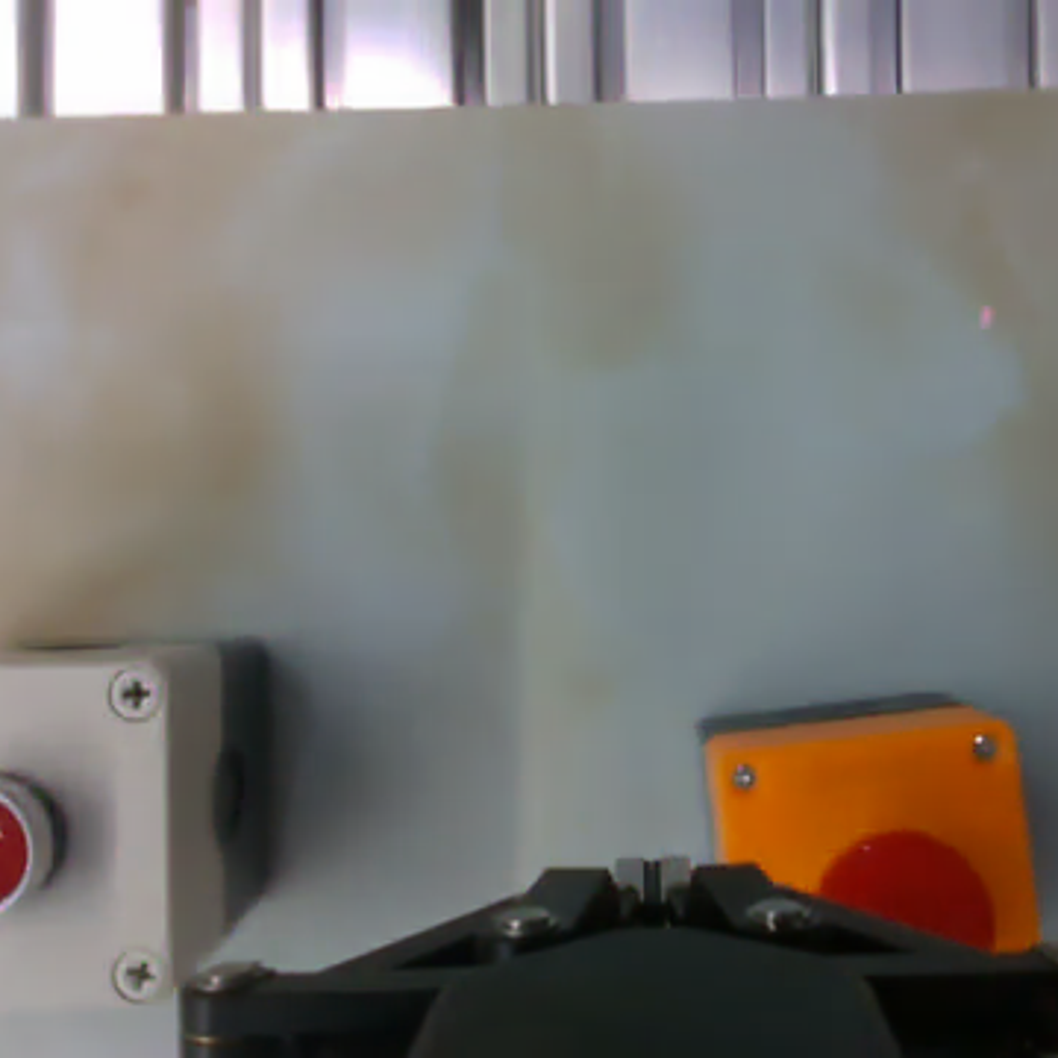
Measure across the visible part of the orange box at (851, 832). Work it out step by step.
Physical span ≈ 7.4 cm
Endpoints: (714, 844), (1028, 818)
Span in the image = √((1028 − 714)² + (844 − 818)²) = 315 px
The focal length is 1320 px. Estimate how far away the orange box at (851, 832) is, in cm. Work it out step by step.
Distance from the camera = focal length × physical span ÷ span in the image = 1320 × 7.4 ÷ 315 = 31.0 cm
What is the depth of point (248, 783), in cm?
34.8
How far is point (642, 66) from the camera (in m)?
0.38
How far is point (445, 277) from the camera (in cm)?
37.4
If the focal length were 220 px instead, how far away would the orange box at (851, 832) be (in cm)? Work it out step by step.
Distance from the camera = focal length × physical span ÷ span in the image = 220 × 7.4 ÷ 315 = 5.2 cm
